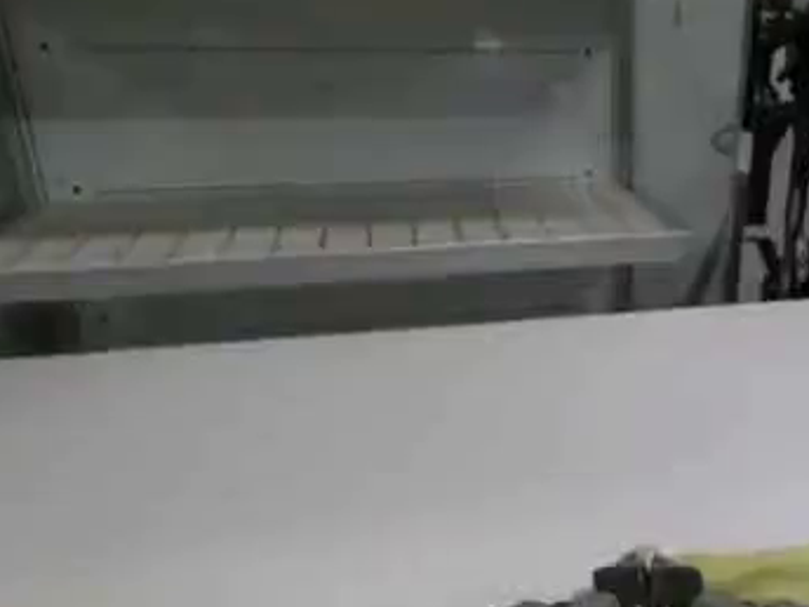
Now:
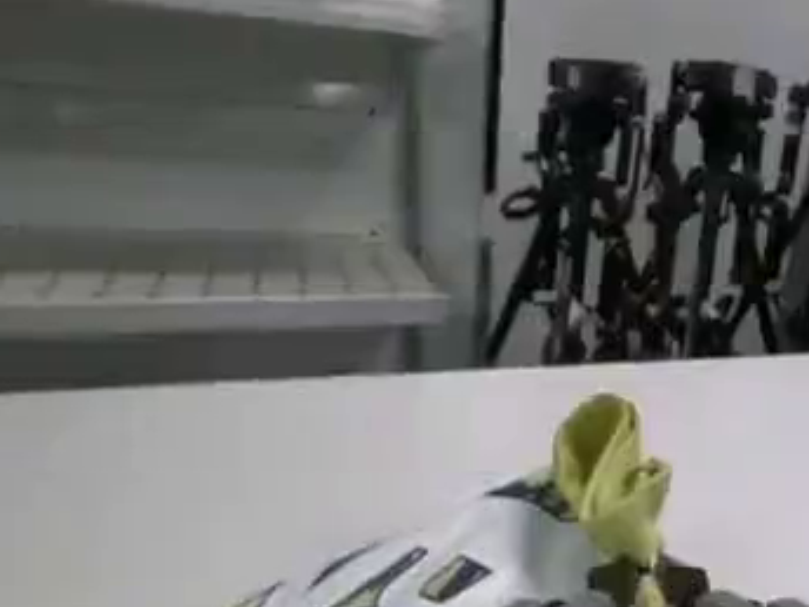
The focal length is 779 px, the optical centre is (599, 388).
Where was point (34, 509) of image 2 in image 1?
[483, 433]
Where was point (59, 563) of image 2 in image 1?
[541, 482]
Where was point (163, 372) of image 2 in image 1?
[397, 318]
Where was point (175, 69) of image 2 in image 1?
[405, 20]
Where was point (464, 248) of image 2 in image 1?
[707, 182]
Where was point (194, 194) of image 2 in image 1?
[422, 143]
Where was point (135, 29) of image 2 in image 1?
out of view
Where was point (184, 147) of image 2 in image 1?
[414, 97]
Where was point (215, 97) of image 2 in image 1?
[441, 46]
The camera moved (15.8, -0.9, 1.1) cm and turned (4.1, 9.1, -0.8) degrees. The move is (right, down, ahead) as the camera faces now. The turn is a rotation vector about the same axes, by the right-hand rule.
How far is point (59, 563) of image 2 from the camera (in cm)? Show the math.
Same point in image 1: (541, 482)
Lens distortion: small
With the camera's turn undone = (541, 482) rotated by (-4.1, -9.1, 0.8) degrees = (411, 541)
Disparity in x = 411 - 59 = 352 px
Pixels from centre = 411 - 599 = -188 px
Depth = (focal length · move right - pixels from centre · move ahead) / disparity = (779 · 15.8 - (-188) · 1.1) / 352 = (12308.2 - (-206.8)) / 352 = 12515 / 352 = 35.6 cm
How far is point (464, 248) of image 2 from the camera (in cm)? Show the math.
Same point in image 1: (707, 182)
Lens distortion: small
With the camera's turn undone = (707, 182) rotated by (-4.1, -9.1, 0.8) degrees = (584, 243)
Disparity in x = 584 - 464 = 120 px
Pixels from centre = 584 - 599 = -15 px
Depth = (focal length · move right - pixels from centre · move ahead) / disparity = (779 · 15.8 - (-15) · 1.1) / 120 = (12308.2 - (-16.5)) / 120 = 12324.7 / 120 = 102.7 cm
